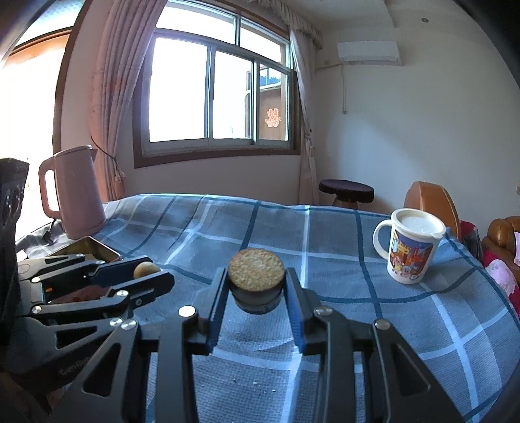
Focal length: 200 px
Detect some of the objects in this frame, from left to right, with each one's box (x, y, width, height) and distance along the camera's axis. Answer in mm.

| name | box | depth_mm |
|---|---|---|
| round brown nut | [133, 262, 27, 17] | 138 |
| round brown nut | [228, 248, 57, 66] | 110 |
| pink curtain | [290, 29, 29, 176] | 1991 |
| dark round stool | [319, 179, 55, 30] | 1816 |
| white cartoon mug | [373, 209, 73, 75] | 202 |

